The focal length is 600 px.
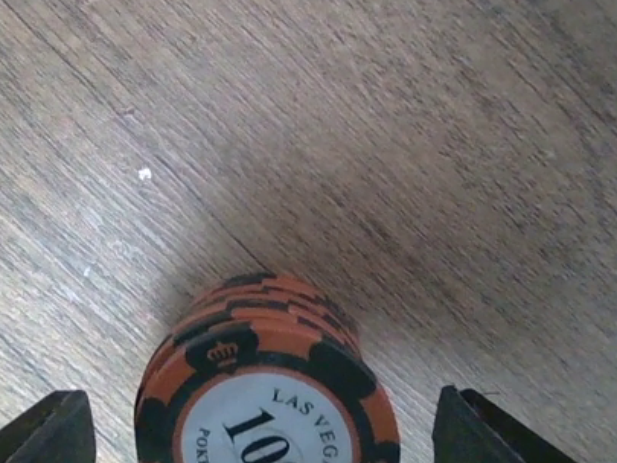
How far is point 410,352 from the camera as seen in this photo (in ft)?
0.402

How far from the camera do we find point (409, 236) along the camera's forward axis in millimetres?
118

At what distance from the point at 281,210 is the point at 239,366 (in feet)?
0.127

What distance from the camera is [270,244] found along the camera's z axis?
0.118m

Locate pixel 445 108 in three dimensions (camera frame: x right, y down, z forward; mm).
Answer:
(25, -23, 113)

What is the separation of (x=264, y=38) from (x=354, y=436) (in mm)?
71

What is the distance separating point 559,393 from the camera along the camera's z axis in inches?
4.88

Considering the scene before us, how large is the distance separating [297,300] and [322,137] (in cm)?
3.2

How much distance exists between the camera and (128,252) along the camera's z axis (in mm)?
119

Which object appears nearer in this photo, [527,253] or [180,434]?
[180,434]

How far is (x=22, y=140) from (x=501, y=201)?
9.5 cm

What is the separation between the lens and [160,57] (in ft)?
0.365

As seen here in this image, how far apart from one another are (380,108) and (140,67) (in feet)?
0.153

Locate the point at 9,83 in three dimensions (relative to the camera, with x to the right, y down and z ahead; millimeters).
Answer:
(-59, -30, 112)

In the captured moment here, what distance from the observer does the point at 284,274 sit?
12.0cm

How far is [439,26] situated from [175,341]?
73 mm

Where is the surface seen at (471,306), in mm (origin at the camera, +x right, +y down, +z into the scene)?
(32, 15, 121)

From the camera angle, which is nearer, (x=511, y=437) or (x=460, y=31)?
(x=511, y=437)

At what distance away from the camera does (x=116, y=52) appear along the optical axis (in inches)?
4.37

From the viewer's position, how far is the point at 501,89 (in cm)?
11.2

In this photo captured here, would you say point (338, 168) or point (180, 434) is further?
point (338, 168)
